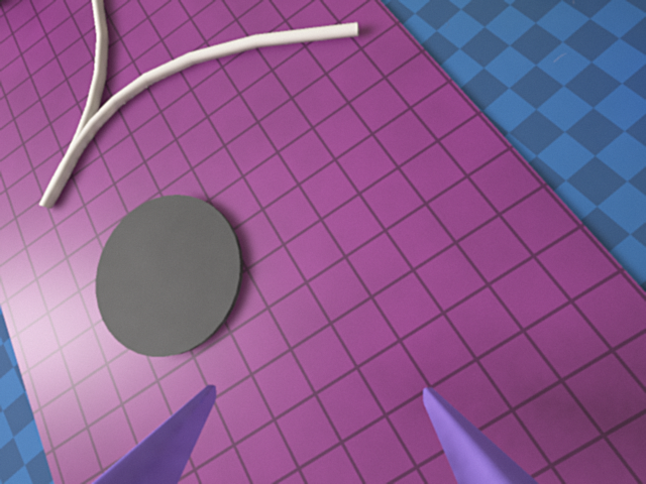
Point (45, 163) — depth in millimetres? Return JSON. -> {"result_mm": 230}
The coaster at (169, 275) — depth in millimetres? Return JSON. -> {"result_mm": 189}
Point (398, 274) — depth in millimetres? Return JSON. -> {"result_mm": 167}
